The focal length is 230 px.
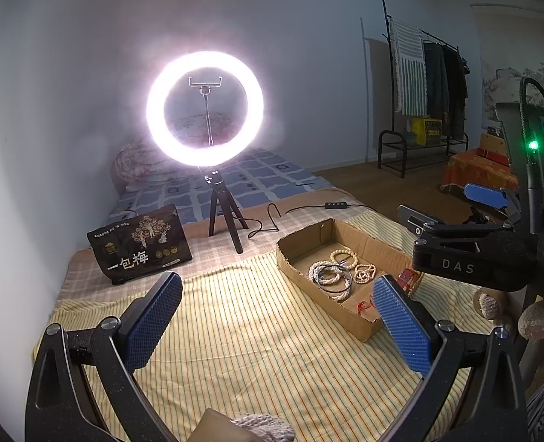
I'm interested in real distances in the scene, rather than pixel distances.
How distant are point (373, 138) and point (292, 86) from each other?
103.4cm

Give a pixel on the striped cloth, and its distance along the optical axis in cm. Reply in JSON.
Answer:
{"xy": [259, 348], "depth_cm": 32.6}

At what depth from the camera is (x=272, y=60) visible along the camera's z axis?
5.009 feet

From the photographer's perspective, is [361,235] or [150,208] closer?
[361,235]

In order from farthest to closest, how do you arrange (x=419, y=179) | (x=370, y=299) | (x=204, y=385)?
(x=419, y=179) > (x=370, y=299) > (x=204, y=385)

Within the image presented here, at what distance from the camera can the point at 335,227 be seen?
53.2 cm

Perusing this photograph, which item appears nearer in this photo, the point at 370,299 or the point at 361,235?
the point at 370,299

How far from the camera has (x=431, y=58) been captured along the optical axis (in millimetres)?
1432

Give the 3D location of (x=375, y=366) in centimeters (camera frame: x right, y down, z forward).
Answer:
(14.8, 21.5, 26.7)

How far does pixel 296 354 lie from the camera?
1.020ft

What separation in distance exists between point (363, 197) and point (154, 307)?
164.4 cm

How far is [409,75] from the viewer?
150.4 cm

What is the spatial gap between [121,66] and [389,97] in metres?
2.51

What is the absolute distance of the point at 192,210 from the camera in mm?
829

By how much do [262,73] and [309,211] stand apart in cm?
141.4

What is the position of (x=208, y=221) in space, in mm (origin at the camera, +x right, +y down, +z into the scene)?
(-203, 2, 721)

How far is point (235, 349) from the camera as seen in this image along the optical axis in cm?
32.7

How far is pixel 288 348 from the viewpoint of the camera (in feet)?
1.06
